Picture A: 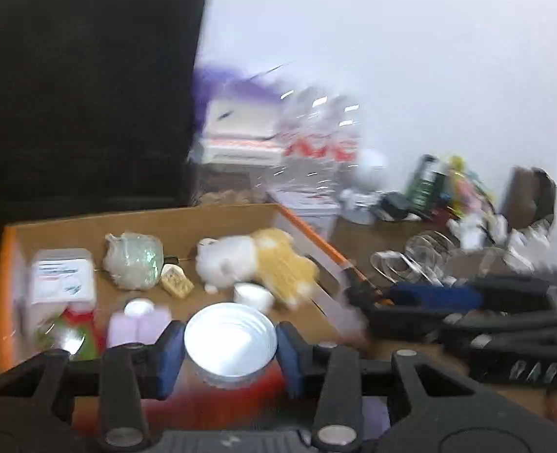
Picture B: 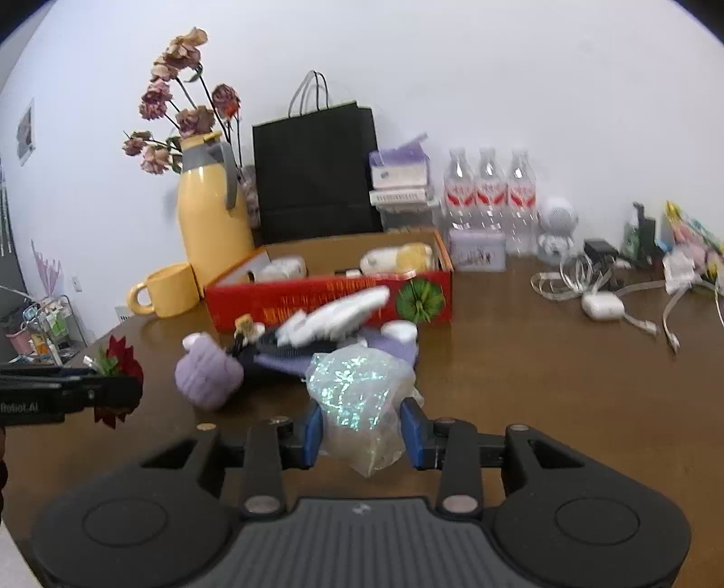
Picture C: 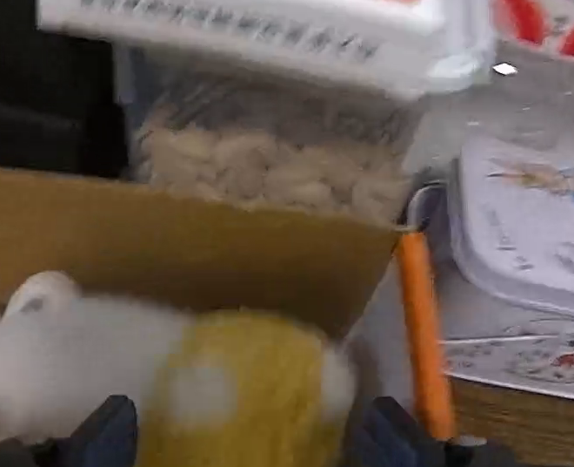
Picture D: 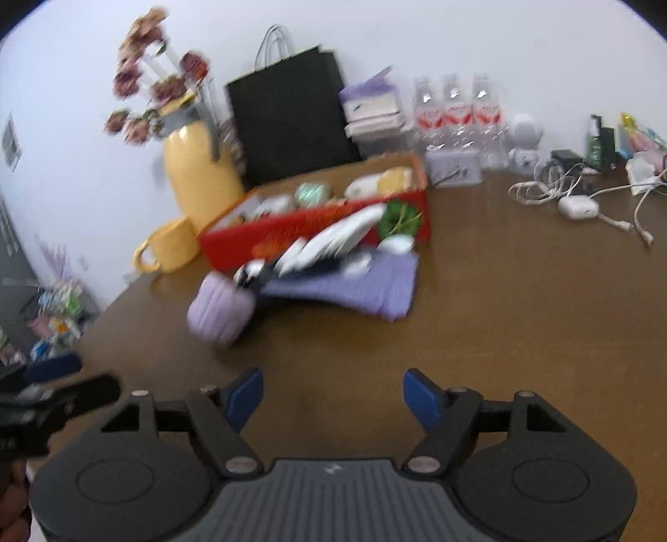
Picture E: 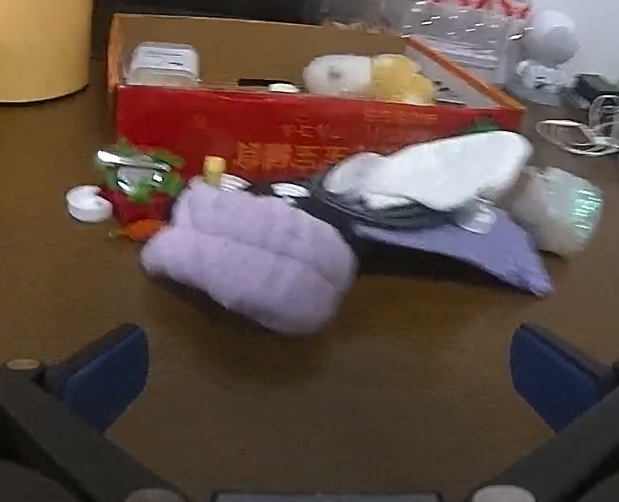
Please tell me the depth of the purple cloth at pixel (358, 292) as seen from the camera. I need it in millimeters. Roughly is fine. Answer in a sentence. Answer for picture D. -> The z-distance from the camera to the purple cloth at pixel (358, 292) is 274 millimetres.
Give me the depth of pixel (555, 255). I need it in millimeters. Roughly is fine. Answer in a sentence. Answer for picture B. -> The distance between the lens and pixel (555, 255) is 575 millimetres.
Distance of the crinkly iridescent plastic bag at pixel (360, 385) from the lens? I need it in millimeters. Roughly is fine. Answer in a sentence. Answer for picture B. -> The crinkly iridescent plastic bag at pixel (360, 385) sits 127 millimetres from the camera.
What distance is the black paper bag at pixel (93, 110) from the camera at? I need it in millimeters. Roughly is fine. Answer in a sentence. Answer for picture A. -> The black paper bag at pixel (93, 110) lies at roughly 337 millimetres from the camera.
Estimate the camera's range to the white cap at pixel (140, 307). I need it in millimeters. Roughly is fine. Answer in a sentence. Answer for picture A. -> The white cap at pixel (140, 307) is at a depth of 287 millimetres.
